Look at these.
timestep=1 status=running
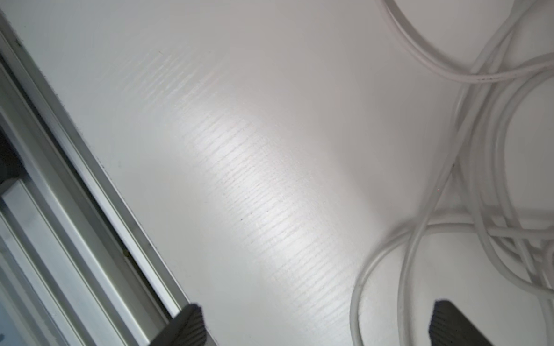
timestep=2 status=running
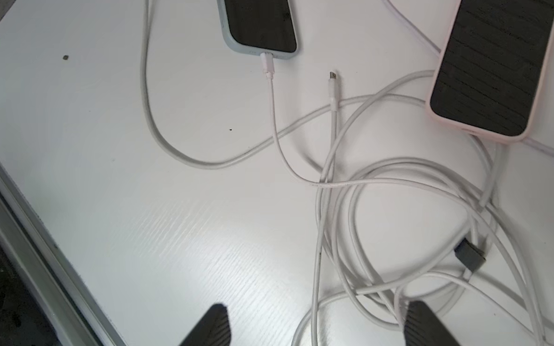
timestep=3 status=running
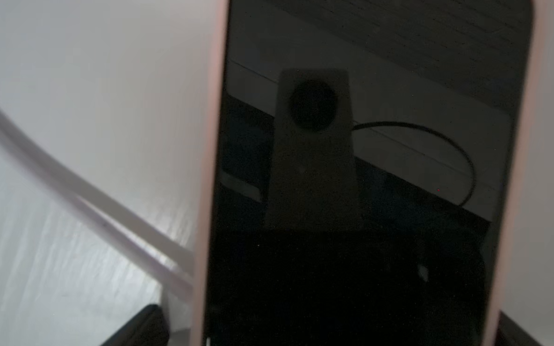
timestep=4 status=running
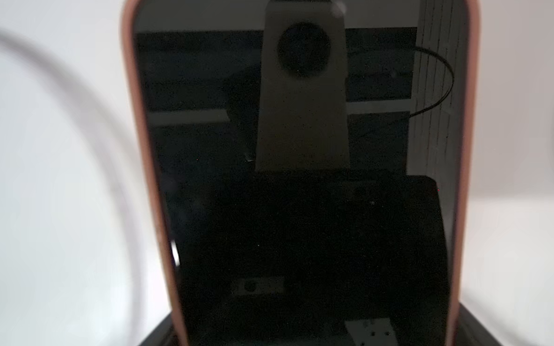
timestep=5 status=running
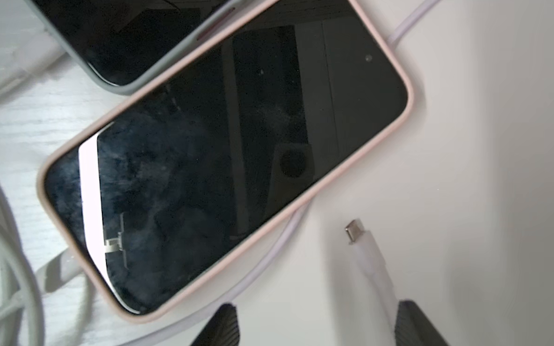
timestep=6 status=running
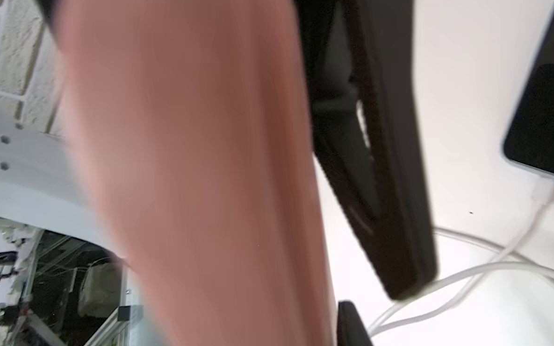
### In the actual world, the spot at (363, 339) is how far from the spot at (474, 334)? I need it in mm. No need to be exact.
207 millimetres

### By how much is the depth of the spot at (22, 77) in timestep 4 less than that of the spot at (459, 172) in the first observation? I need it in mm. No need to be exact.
24 millimetres

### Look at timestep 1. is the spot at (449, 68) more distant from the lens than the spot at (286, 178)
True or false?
false

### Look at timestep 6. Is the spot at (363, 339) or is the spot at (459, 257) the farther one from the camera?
the spot at (459, 257)

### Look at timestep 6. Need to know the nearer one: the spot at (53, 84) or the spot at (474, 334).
the spot at (474, 334)

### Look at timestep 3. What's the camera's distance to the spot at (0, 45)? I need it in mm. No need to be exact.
93 millimetres

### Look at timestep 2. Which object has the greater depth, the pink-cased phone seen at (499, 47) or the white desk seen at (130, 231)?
the white desk

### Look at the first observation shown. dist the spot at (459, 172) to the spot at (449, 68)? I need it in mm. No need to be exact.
54 millimetres

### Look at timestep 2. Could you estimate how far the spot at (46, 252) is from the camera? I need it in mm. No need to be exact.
387 millimetres

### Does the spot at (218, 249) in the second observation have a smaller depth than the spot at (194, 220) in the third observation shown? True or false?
false

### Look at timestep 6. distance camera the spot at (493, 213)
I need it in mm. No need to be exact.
226 millimetres

